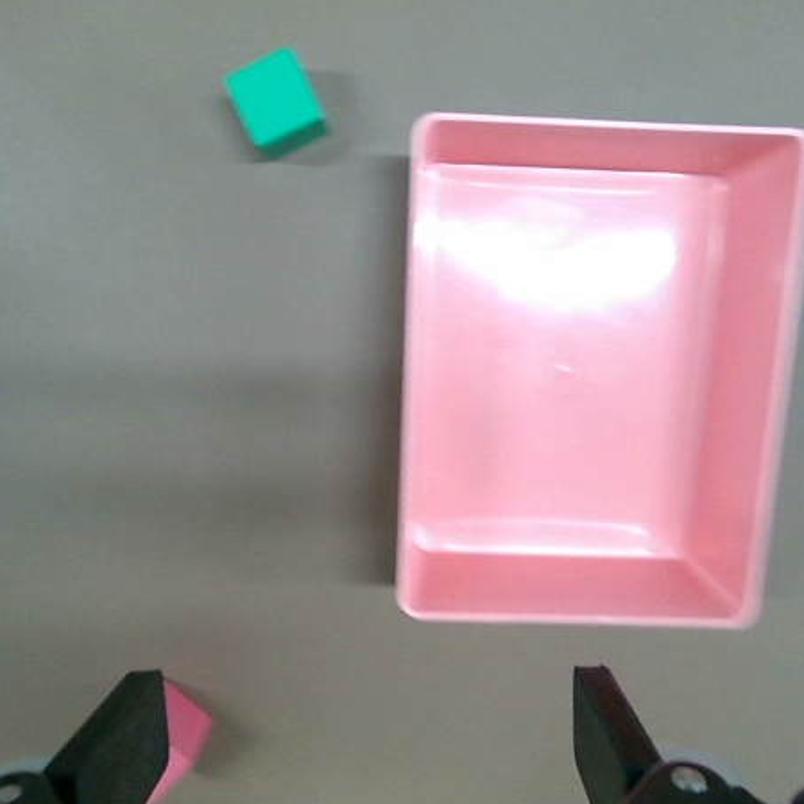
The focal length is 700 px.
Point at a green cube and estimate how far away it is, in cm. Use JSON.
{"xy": [271, 90], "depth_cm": 45.3}
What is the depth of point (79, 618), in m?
0.574
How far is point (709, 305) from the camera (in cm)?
52.2
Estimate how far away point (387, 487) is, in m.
0.552
